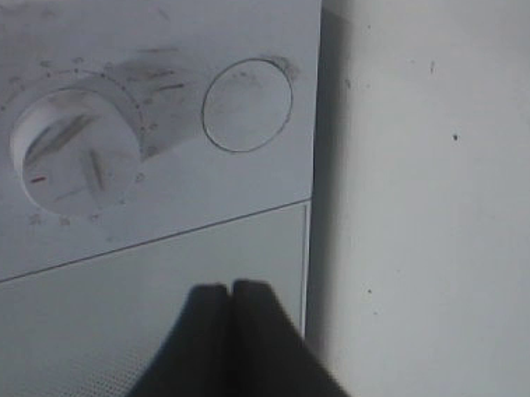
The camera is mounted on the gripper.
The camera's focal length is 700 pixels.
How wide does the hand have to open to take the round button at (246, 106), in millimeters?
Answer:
34 mm
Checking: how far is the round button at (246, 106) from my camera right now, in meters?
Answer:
0.244 m
